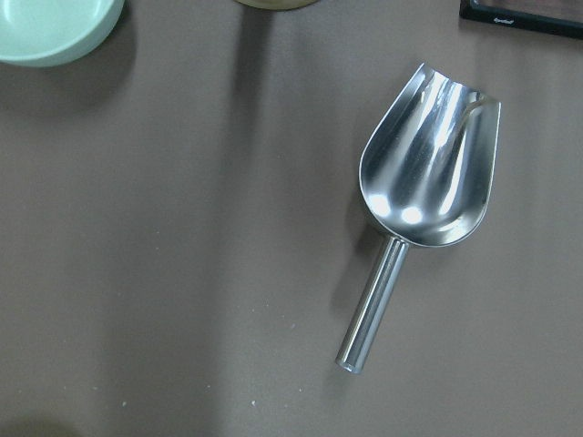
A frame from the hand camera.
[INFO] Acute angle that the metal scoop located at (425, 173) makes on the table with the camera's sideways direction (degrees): 67
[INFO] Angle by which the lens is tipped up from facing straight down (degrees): 4
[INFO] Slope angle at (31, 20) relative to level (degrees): 6
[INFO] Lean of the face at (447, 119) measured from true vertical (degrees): 78
